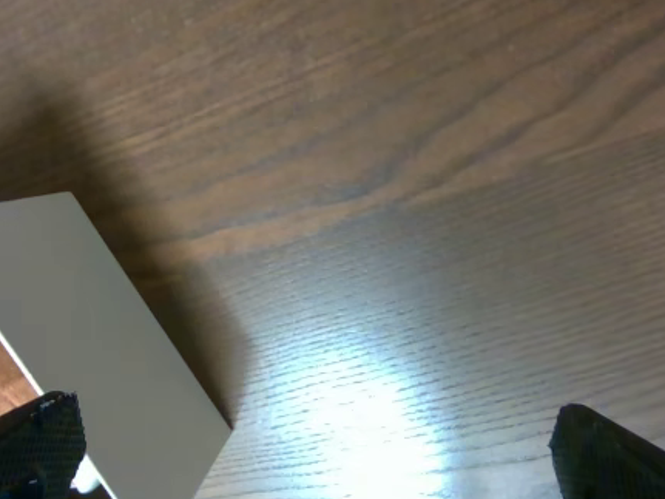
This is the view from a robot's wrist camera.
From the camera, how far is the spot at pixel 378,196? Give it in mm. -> 279mm.
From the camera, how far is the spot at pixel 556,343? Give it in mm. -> 281mm.
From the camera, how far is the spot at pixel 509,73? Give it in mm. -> 257mm.
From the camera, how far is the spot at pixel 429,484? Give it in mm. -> 310mm.
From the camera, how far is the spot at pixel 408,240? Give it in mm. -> 282mm.
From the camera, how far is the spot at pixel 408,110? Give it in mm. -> 267mm.
